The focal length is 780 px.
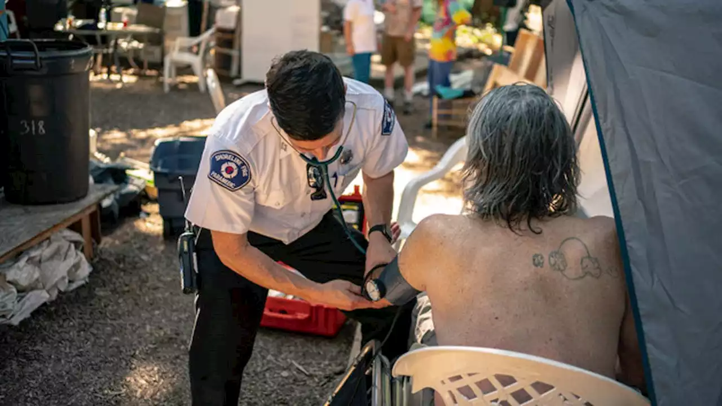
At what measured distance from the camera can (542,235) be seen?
1.86 m

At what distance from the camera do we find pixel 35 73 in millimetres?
3756

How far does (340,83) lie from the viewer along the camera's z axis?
2.18 metres

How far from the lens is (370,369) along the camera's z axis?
242 cm

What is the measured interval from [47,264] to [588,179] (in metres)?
2.69

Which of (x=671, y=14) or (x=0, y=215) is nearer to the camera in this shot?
(x=671, y=14)

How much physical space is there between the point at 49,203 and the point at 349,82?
2083mm

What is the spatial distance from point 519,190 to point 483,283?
0.24 meters

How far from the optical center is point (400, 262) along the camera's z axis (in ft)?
7.02

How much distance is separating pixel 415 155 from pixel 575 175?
5.05 m

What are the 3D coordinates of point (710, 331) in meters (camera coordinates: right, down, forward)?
(0.79, 0.29, 1.76)

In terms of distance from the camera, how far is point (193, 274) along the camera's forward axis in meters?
2.56

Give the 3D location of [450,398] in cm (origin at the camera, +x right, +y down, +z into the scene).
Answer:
(21, 45, 180)

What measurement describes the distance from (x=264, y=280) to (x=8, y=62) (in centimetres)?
204

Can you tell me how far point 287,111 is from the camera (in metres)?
2.11

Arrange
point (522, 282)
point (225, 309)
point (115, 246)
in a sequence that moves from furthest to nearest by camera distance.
point (115, 246), point (225, 309), point (522, 282)

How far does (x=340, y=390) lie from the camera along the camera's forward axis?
2086 mm

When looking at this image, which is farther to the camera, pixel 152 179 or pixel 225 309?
pixel 152 179

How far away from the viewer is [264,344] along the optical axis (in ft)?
11.8

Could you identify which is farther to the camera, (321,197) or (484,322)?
(321,197)

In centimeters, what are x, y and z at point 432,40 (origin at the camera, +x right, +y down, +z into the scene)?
(73, -166, 793)

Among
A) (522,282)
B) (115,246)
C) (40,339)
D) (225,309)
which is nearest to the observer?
(522,282)

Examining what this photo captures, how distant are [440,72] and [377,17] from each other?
11.6 ft
